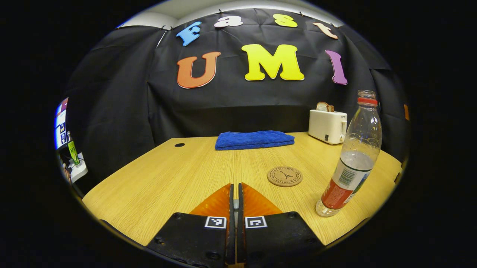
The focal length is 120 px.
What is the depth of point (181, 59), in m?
0.587
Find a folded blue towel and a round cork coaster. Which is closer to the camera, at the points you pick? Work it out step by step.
Folded blue towel: pixel (254, 139), depth: about 47.7 cm
Round cork coaster: pixel (284, 176), depth: about 25.6 cm
Comparison: 25.6 < 47.7
Closer: round cork coaster
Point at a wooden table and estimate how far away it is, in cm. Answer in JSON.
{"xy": [168, 175], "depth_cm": 27.6}
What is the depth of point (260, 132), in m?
0.572
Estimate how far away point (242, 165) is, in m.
0.337
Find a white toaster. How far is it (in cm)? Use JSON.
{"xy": [328, 126], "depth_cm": 40.5}
